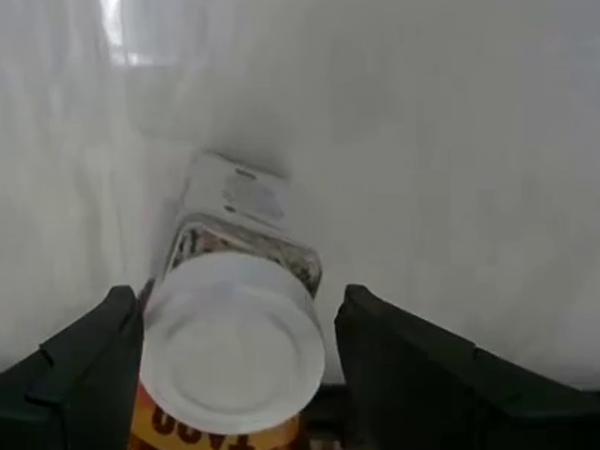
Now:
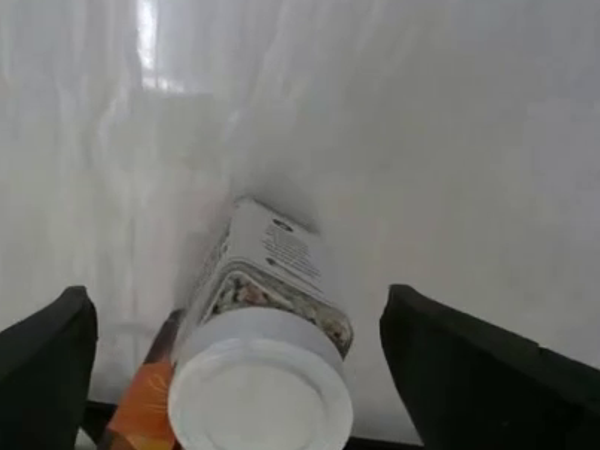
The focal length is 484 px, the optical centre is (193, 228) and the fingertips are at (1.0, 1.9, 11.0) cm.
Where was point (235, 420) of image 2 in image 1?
[208, 372]
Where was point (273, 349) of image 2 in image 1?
[237, 295]
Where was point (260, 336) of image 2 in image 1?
[224, 284]
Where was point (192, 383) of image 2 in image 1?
[160, 338]
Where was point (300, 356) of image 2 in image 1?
[266, 300]
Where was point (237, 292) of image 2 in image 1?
[194, 243]
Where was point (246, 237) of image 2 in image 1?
[203, 190]
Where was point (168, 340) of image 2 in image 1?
[145, 302]
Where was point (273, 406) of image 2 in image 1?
[243, 353]
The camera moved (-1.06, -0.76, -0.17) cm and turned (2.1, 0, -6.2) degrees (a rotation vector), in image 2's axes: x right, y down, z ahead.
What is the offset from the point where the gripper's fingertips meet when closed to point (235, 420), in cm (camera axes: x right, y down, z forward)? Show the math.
In image 1: (208, 372)
Lens distortion: small
Without the rotation = (208, 372) rotated by (-2.1, 0, 6.2) degrees = (191, 392)
Parallax in x = 191 − 235 = -44 px
Pixels from centre = 191 − 193 = -2 px
Depth = (focal length × move right − pixels from centre × move ahead) ÷ parallax = (484 × (-1.06) − (-2) × (-0.17)) ÷ (-44) = (-513.04 − 0.34) ÷ (-44) = -513.38 ÷ (-44) = 11.7 cm
Right of the camera = (x − centre x) × depth ÷ focal length = (235 − 193) × 11.7 ÷ 484 = 1.0 cm
Down from the camera = (y − centre y) × depth ÷ focal length = (420 − 228) × 11.7 ÷ 484 = 4.6 cm
From the fingertips = (right, down, depth) − fingertips = (1.0, 4.6, 11.7) − (1.0, 1.9, 11.0) = (0.0, 2.7, 0.7) cm
Between the fingers? no
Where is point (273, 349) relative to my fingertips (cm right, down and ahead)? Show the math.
In image 1: (237, 295)
Lens distortion: small
Without the rotation = (237, 295) rotated by (-2.1, 0, 6.2) degrees = (229, 318)
Parallax in x = 229 − 273 = -44 px
Pixels from centre = 229 − 193 = 36 px
Depth = (focal length × move right − pixels from centre × move ahead) ÷ parallax = (484 × (-1.06) − 36 × (-0.17)) ÷ (-44) = (-513.04 − (-6.12)) ÷ (-44) = -506.92 ÷ (-44) = 11.5 cm
Right of the camera = (x − centre x) × depth ÷ focal length = (273 − 193) × 11.5 ÷ 484 = 1.9 cm
Down from the camera = (y − centre y) × depth ÷ focal length = (349 − 228) × 11.5 ÷ 484 = 2.9 cm
From the fingertips = (right, down, depth) − fingertips = (1.9, 2.9, 11.5) − (1.0, 1.9, 11.0) = (0.9, 1.0, 0.5) cm
Between the fingers? maybe
